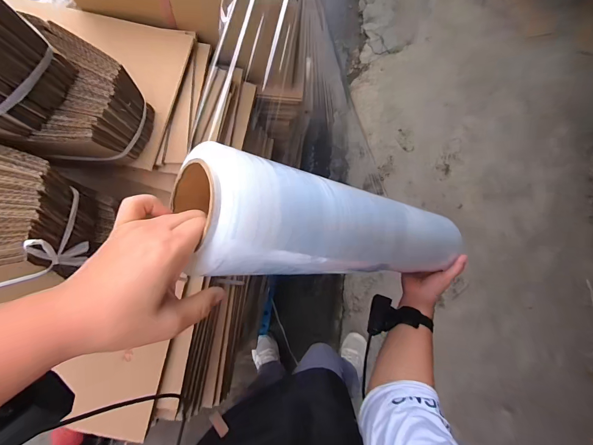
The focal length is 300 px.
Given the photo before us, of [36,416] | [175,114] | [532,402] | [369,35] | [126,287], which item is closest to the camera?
[126,287]

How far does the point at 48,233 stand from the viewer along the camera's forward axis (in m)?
0.302

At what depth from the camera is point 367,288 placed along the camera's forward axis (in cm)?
121.2

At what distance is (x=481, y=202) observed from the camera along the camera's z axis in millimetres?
1268

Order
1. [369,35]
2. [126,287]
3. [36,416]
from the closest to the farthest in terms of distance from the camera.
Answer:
[126,287]
[36,416]
[369,35]

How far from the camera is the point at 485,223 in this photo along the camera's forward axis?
1.260 m

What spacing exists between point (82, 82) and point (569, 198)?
1.579 meters

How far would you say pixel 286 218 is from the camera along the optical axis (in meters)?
0.270

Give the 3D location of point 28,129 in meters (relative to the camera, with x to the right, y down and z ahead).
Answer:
(-0.285, -0.098, 0.321)

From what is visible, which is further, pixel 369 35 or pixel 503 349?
pixel 369 35

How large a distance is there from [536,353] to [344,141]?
1137 millimetres

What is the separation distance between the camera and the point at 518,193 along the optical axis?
1.234m

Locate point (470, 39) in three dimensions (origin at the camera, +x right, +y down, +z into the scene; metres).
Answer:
(0.820, -0.860, 1.424)

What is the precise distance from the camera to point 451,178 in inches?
50.88

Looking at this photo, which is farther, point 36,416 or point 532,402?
point 532,402

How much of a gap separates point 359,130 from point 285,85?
31.22 inches

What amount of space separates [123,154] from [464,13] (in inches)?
65.90

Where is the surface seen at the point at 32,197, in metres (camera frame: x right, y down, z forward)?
(-0.251, -0.024, 0.288)

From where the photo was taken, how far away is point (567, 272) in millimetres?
1230

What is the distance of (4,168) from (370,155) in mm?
1214

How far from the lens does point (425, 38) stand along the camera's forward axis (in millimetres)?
1441

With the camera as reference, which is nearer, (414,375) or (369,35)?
(414,375)

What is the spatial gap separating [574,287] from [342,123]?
1157 mm
